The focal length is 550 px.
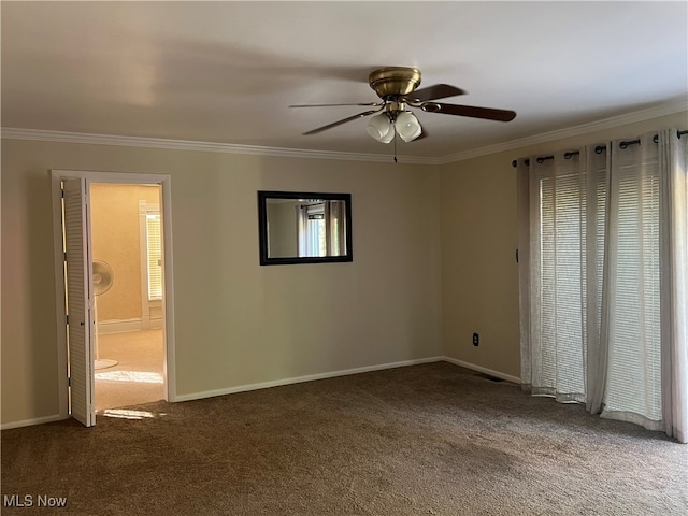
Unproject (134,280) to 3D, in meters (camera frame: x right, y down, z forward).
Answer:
(-3.12, 0.33, 8.23)

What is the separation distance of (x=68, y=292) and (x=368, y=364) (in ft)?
9.43

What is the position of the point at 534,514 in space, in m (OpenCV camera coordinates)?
(0.94, 1.27, 2.73)

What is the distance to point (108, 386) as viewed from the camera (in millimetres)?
5266

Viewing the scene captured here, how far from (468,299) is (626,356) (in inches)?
75.0

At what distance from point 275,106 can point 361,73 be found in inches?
33.3

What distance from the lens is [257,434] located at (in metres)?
3.88

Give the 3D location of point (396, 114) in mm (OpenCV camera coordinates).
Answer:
(263, -723, 2781)

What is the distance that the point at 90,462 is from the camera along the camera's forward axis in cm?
344

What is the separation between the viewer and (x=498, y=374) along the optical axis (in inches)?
209

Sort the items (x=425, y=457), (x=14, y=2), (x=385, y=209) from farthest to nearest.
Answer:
(x=385, y=209) → (x=425, y=457) → (x=14, y=2)

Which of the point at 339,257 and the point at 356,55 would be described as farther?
the point at 339,257

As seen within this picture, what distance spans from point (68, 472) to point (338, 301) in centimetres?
284

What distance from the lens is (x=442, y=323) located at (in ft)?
20.0

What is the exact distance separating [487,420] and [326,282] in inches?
81.3

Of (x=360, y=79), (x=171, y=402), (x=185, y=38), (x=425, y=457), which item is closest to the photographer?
(x=185, y=38)

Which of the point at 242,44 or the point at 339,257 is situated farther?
the point at 339,257

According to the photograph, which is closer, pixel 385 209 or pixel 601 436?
pixel 601 436

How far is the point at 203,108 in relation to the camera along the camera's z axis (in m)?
3.51

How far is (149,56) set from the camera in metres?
2.52

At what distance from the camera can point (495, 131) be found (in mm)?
4492

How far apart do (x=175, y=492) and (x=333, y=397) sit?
192 centimetres

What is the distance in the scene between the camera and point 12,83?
9.48 feet
